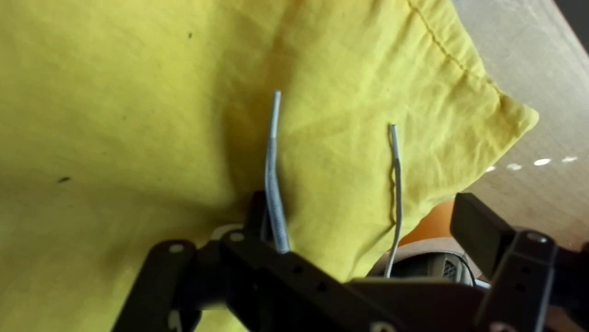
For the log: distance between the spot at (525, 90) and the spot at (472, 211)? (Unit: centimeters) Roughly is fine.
Approximately 15 centimeters.
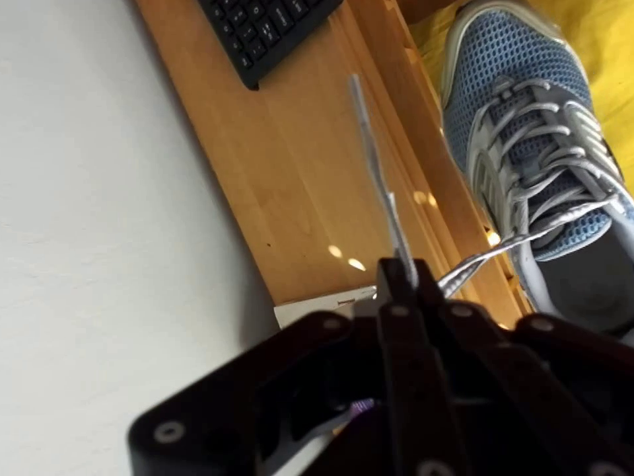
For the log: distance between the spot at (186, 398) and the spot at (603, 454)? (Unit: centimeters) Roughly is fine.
Approximately 7 centimeters.
